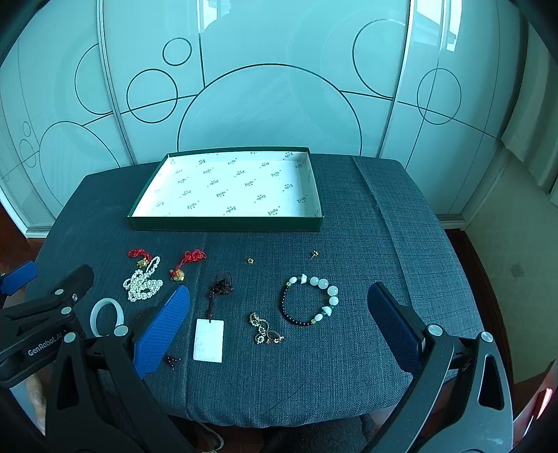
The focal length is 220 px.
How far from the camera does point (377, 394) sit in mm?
175

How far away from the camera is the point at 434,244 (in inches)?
12.76

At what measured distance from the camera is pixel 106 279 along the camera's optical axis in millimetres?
262

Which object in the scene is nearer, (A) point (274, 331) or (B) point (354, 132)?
(A) point (274, 331)

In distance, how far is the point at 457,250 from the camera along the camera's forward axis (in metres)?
0.774

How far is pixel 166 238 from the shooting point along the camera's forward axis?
323 millimetres

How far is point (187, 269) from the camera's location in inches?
11.34

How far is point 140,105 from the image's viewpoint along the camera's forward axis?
39.6 cm

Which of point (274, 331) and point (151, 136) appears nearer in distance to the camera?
point (274, 331)

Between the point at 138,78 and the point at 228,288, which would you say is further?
the point at 138,78

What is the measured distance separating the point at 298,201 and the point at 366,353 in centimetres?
27.0

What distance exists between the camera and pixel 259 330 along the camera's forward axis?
9.27 inches

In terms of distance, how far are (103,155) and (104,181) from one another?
0.387 ft

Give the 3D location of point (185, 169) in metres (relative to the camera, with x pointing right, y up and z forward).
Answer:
(-0.218, 0.131, 0.452)

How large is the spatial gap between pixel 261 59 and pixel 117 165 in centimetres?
52.7

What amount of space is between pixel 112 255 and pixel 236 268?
0.781 ft

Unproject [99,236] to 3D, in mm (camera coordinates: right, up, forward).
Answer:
(-364, -21, 320)

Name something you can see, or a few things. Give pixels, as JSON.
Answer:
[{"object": "white bangle", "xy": [95, 314]}, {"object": "pearl strand", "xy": [142, 282]}, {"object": "dark cord", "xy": [221, 287]}]
